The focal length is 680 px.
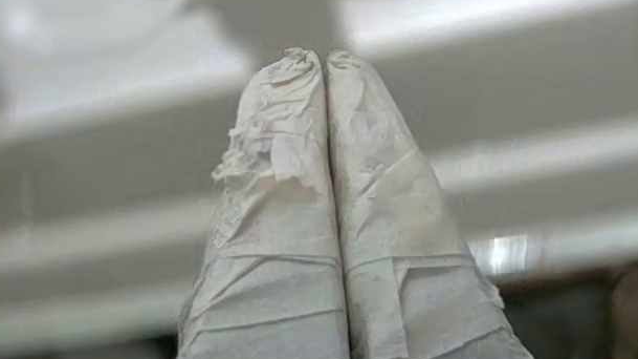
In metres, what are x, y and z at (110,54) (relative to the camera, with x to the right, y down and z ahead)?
(-0.157, -0.094, 0.491)

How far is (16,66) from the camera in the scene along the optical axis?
0.497 meters

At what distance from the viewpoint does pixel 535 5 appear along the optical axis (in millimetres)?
467

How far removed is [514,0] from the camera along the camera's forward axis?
18.36 inches

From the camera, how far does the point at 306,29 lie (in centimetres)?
48.2

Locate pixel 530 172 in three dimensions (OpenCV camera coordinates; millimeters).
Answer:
(111, -4, 368)

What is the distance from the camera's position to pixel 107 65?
499mm

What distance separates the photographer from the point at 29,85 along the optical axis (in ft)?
1.674

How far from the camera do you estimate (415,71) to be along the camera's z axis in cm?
46.6

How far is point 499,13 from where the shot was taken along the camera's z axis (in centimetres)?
47.0

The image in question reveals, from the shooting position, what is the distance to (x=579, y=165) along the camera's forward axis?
1.191 ft
